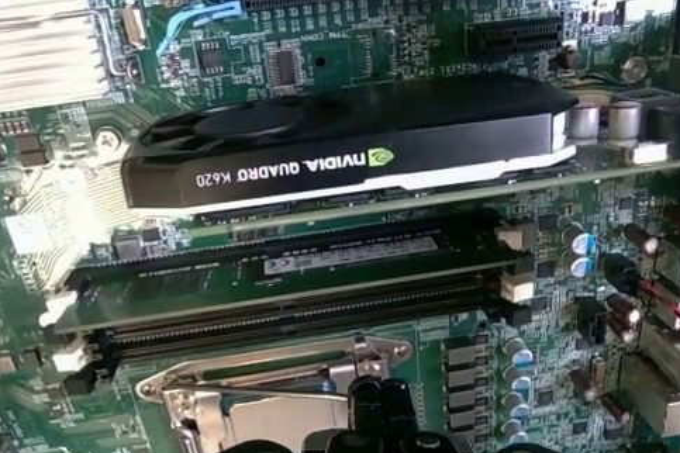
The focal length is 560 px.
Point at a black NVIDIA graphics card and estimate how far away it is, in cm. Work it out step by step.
Location: (413, 135)
Endpoints: (123, 167), (564, 118)
Size in pixels = √((564 - 123)² + (167 - 118)²) = 444 px
Actual size ≈ 8.4 cm
Distance = focal length · actual size / size in pixels = 560 · 8.4 / 444 = 10.6 cm
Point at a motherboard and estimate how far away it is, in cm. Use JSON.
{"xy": [62, 18], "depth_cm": 14.2}
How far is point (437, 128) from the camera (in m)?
0.102
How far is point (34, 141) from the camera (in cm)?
16.1
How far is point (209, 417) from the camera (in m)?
0.202
